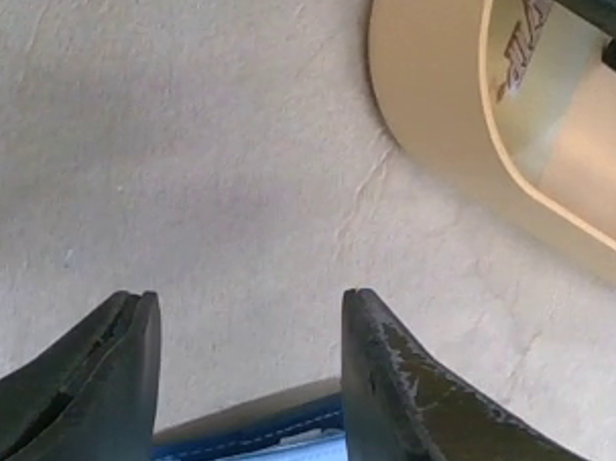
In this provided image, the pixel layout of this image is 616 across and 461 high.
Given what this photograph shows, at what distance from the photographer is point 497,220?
9.94 inches

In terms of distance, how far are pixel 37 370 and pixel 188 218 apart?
91 millimetres

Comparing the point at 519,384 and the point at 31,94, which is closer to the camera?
the point at 31,94

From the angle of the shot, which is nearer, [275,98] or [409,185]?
[275,98]

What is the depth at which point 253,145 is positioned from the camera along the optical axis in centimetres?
19.8

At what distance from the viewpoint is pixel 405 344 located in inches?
4.60

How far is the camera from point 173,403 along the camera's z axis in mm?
201

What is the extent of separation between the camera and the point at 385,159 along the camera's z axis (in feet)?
0.726

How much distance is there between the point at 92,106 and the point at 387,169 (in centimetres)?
8.1

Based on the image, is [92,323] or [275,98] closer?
[92,323]

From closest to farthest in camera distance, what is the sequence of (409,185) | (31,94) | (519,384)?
1. (31,94)
2. (409,185)
3. (519,384)

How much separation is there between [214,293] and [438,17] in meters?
0.079

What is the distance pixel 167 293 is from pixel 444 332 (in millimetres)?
90

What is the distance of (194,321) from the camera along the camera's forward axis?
199 millimetres

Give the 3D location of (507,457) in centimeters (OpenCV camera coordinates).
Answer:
(1.8, 2.0, 8.1)

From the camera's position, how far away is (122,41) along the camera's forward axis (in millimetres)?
173

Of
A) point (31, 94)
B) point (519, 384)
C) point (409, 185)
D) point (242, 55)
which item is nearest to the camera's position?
point (31, 94)

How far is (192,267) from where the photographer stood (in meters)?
0.195

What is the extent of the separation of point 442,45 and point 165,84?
59 millimetres

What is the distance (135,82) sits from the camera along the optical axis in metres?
0.177

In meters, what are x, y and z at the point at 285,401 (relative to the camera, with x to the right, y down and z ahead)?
(-0.006, 0.042, 0.220)

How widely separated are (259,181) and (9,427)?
120 millimetres

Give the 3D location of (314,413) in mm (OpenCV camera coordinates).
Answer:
(1, 45, 220)
